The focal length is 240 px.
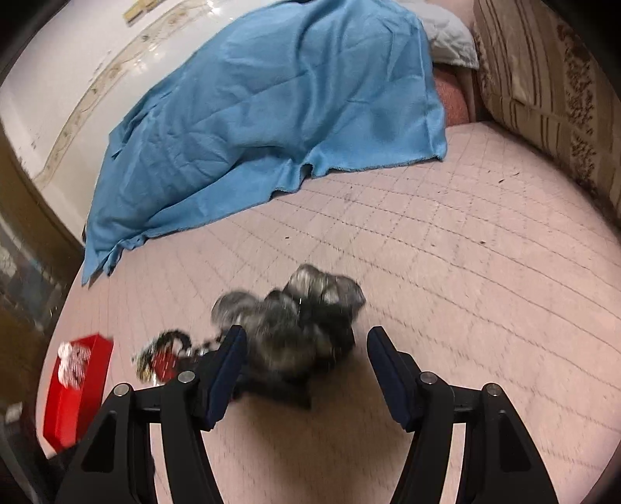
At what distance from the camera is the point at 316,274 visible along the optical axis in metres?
0.166

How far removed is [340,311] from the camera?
14.7cm

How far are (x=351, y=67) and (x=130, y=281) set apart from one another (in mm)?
550

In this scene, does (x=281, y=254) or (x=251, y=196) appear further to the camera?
(x=251, y=196)

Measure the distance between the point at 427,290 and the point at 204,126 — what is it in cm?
40.3

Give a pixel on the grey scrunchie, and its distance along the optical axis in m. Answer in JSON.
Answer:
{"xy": [295, 322], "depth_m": 0.141}

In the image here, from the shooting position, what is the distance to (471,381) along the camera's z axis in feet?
0.380

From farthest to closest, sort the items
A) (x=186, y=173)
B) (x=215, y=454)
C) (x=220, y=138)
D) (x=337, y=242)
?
(x=186, y=173) → (x=220, y=138) → (x=337, y=242) → (x=215, y=454)

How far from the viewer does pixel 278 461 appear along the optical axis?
5.00 inches

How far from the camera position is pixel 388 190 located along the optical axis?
0.266 m

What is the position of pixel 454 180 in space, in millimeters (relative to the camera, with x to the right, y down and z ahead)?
(181, -107, 236)

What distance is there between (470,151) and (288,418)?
403mm

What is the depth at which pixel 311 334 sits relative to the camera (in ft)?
0.454

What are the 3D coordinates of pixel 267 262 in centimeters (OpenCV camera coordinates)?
(-4.4, -0.6, 26.3)

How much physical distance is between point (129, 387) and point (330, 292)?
0.127 meters

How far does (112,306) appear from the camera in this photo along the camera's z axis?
13.78 inches

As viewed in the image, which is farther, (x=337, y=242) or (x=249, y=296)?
(x=337, y=242)

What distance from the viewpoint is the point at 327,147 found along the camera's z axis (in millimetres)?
353
